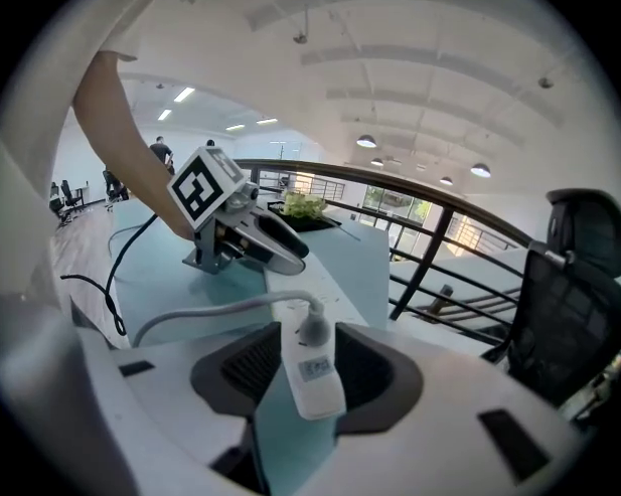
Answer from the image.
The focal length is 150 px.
camera depth of the spot at (291, 121) (centimetres):
341.7
farther item, the spot at (429, 177) vs the spot at (366, 138):
spot at (429, 177)
the spot at (359, 298)-the spot at (291, 222) closer to camera:
spot at (359, 298)
the spot at (230, 325) depth from viewpoint (centimetres):
14.5
3D dist the spot at (230, 325) to the spot at (291, 222) (centimetres):
36.5
the spot at (403, 192) depth estimate (centimetres):
74.7
